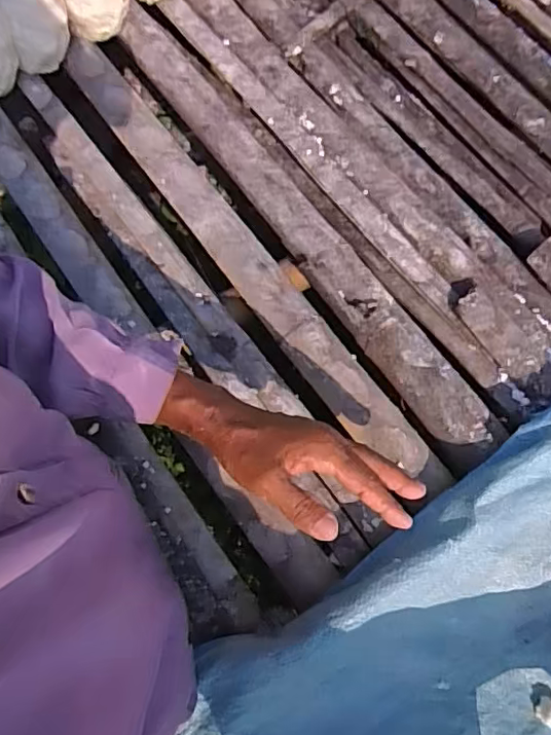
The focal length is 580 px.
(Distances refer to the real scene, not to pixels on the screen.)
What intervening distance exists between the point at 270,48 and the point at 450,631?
0.687 meters

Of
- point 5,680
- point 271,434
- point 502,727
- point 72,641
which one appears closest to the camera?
point 5,680

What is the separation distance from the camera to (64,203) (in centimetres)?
68.8

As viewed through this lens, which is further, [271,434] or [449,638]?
[449,638]

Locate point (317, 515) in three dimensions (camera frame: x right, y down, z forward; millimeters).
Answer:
(29, 104, 395)

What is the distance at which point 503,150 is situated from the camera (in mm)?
723

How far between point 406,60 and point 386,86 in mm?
41

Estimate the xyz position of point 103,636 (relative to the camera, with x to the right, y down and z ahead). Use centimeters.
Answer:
(-7.8, 12.3, 25.4)

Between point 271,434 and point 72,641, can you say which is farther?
point 271,434

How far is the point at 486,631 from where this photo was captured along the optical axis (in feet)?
1.586

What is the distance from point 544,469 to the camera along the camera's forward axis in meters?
0.508

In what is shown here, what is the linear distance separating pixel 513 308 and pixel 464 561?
11.30 inches

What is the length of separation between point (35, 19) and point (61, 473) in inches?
24.21

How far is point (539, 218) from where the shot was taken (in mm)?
694

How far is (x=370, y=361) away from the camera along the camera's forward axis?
597mm

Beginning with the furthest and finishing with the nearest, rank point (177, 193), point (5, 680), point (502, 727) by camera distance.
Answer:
point (177, 193), point (502, 727), point (5, 680)

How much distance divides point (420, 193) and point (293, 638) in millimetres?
506

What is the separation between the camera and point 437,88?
763 millimetres

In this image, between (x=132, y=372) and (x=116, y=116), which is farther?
(x=116, y=116)

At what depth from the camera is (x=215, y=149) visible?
0.708m

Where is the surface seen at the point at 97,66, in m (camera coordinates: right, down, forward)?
(-0.218, -0.362, 0.761)

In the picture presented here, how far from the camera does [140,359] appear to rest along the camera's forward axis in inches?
16.31

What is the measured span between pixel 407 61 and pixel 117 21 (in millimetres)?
358
